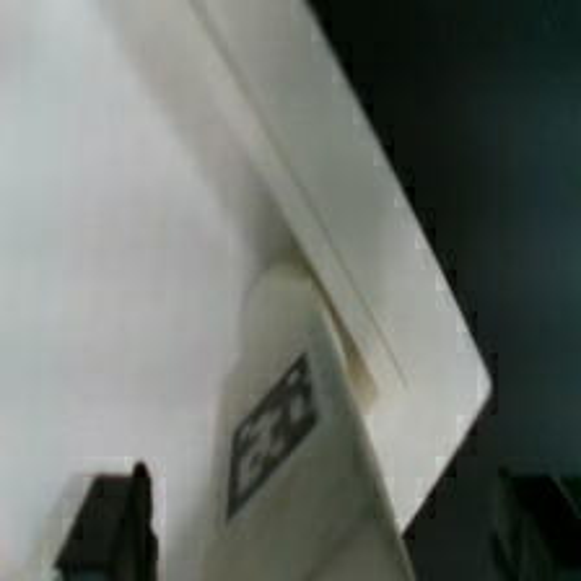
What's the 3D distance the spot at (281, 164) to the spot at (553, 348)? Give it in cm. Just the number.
12.2
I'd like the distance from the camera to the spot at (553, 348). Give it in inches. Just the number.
6.4
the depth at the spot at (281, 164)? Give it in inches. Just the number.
4.4
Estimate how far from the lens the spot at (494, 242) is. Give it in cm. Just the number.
15.3
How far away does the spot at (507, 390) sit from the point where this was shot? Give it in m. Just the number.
0.162
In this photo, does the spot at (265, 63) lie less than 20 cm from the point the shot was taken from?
Yes.
